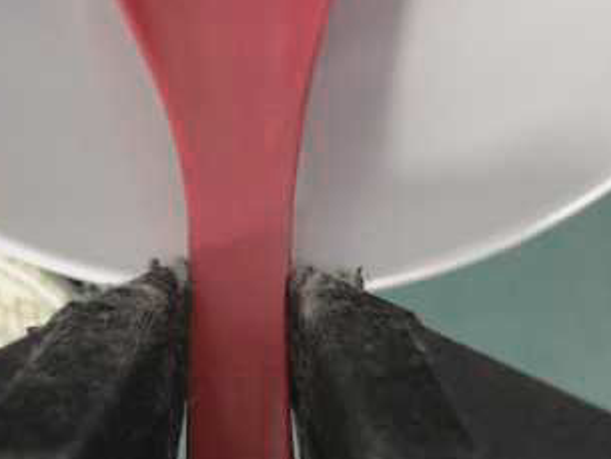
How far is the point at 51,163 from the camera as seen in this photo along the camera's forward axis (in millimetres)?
186

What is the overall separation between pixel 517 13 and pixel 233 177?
4.8 cm

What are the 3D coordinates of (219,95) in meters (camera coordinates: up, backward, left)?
(0.018, -0.171, 0.011)

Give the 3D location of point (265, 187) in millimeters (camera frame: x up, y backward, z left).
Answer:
(5, -167, 5)

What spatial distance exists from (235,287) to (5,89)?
50 mm

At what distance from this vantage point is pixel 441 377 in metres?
0.109

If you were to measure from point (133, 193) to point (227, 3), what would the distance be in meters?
0.031

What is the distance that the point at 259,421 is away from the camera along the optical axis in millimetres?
159

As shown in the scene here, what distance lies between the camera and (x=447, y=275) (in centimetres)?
25.1

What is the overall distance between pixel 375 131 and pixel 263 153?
0.080 feet

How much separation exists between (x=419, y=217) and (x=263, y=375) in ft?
0.111

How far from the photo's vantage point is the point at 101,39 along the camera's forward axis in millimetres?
194

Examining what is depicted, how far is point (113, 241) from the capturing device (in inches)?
7.19

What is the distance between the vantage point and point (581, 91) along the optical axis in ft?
0.572

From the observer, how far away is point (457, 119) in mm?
182

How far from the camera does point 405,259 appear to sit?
0.574ft

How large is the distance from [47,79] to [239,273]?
0.157 ft

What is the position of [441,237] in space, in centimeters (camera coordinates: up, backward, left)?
(-0.1, -17.5, -1.8)
